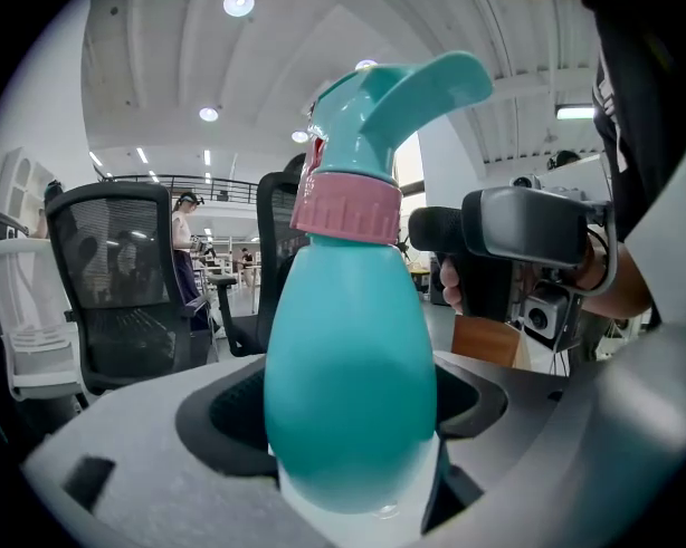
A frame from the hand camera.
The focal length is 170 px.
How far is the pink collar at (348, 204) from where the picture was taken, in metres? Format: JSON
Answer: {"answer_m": 0.07}
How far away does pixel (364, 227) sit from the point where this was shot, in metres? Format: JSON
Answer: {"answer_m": 0.07}
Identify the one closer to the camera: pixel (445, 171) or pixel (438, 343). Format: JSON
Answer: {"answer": "pixel (438, 343)"}
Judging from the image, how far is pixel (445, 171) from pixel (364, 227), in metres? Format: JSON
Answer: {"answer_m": 4.04}
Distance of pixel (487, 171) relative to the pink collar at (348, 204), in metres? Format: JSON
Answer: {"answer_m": 3.89}
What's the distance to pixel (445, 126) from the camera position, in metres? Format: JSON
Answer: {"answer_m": 2.51}
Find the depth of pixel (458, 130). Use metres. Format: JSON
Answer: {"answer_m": 1.38}
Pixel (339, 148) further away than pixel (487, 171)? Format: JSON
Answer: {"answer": false}
